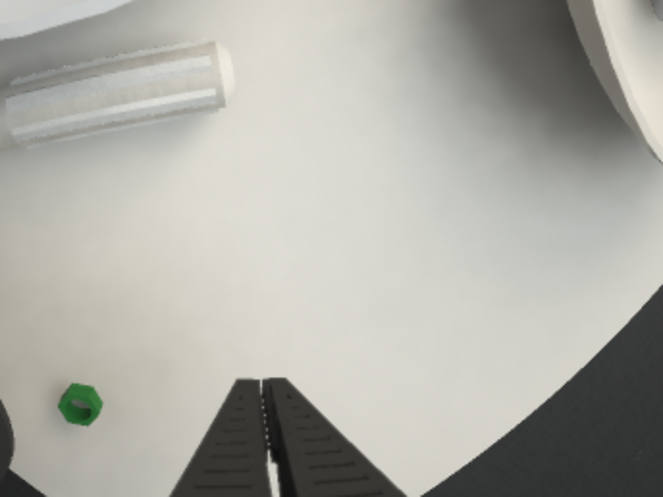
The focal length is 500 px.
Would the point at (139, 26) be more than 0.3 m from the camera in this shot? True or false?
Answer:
False.
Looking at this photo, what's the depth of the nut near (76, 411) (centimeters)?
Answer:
15 cm.
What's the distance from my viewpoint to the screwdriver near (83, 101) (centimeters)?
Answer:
10 cm.
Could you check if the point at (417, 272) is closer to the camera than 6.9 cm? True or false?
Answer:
False.
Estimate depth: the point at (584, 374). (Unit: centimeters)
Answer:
20 cm.
